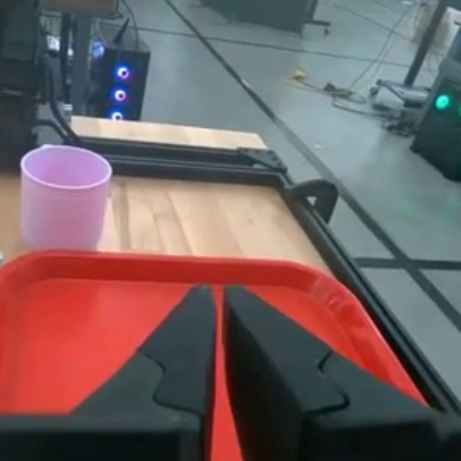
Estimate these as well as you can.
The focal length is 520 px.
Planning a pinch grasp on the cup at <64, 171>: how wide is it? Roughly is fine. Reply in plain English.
About 8 centimetres, judging by the image.
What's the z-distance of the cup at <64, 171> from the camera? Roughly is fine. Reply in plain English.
Roughly 54 centimetres from the viewpoint.
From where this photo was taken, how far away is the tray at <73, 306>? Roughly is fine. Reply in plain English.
46 centimetres or so.
